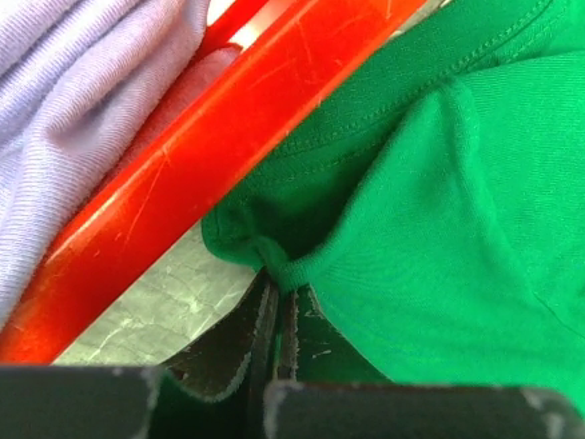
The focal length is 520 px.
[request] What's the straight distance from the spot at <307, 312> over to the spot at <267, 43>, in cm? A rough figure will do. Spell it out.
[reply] six centimetres
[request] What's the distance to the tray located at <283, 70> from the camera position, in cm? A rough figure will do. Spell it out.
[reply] eight centimetres
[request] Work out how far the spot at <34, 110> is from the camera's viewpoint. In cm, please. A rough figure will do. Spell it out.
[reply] nine centimetres
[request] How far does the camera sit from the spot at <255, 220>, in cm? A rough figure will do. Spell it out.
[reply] seventeen centimetres
